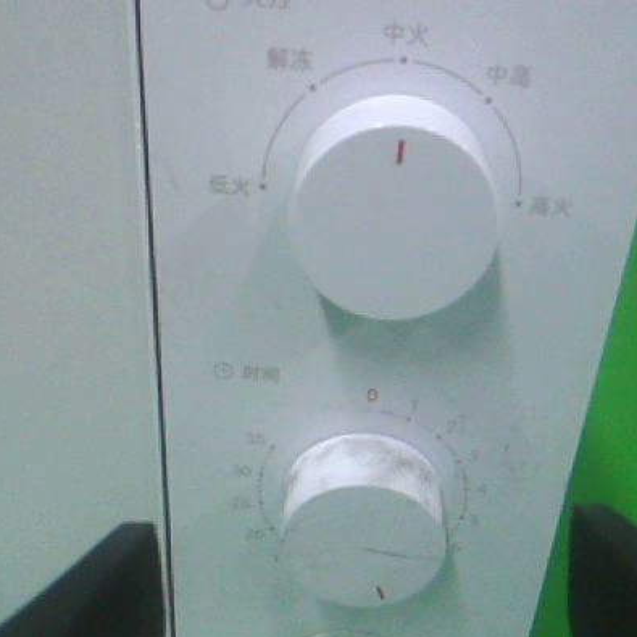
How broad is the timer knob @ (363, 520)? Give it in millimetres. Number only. 34
